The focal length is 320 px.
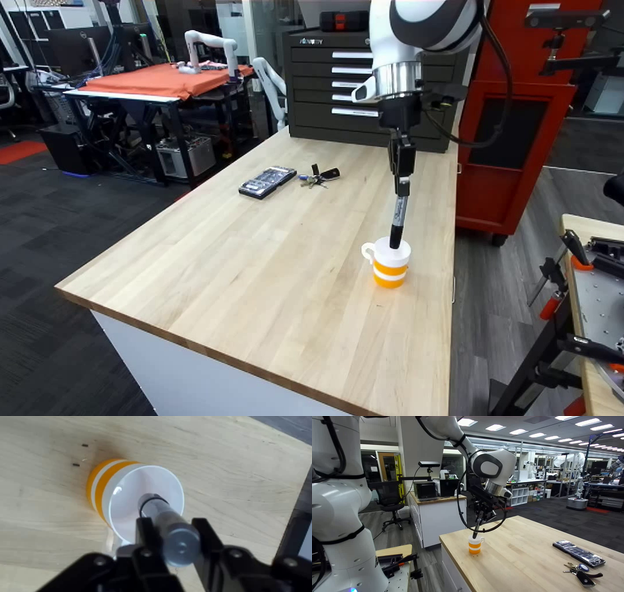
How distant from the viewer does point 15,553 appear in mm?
315

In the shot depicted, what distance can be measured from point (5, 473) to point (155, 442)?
162 mm

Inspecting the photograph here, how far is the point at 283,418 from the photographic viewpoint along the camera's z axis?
1628mm

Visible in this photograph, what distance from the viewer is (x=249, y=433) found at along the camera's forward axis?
1.377 ft

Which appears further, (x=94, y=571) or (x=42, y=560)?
(x=42, y=560)

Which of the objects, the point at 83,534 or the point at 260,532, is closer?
the point at 83,534

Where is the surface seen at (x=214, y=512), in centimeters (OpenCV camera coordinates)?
(7.3, 1.1, 42.4)

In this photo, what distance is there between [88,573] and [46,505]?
229mm

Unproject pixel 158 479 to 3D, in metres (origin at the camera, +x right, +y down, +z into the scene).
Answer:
(0.001, -0.019, 0.251)

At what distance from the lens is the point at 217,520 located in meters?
0.430

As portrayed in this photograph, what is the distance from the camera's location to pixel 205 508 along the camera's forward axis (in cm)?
41.6

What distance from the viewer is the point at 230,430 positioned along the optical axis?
1.331ft

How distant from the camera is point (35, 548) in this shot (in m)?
0.324

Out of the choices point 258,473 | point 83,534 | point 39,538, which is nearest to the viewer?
point 39,538

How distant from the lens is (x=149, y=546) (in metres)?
0.134

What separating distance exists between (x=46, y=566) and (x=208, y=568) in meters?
0.239

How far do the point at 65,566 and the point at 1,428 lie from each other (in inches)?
6.15

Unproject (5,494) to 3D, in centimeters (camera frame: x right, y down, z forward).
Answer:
(-14.5, -0.9, 29.8)

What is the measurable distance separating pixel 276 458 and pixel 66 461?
280 mm

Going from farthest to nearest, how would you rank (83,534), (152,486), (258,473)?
(258,473) → (83,534) → (152,486)

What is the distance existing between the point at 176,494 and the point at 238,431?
0.194m

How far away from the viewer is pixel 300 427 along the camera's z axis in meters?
1.693

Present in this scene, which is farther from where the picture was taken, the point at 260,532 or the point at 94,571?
the point at 260,532
